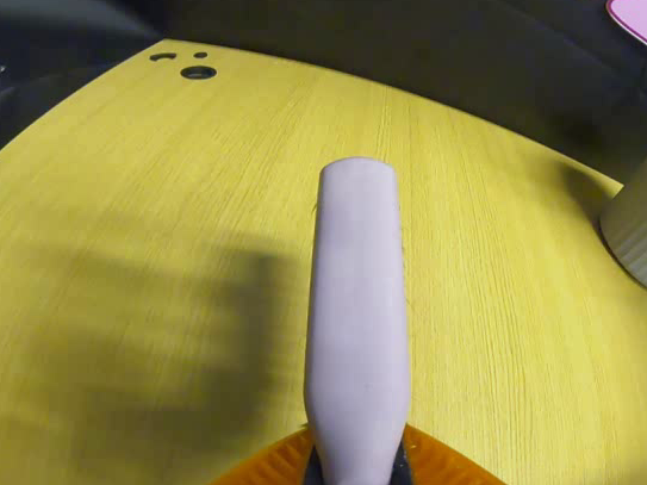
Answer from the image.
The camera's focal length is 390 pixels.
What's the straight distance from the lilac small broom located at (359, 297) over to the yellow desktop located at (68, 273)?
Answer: about 22.9 cm
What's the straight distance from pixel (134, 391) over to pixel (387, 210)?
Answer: about 18.9 cm
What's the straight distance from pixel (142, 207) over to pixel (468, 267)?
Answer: about 29.6 cm
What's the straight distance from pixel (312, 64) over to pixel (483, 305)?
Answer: about 50.1 cm
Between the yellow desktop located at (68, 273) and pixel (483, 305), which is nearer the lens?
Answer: the yellow desktop located at (68, 273)
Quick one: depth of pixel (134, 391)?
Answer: about 19.5 cm
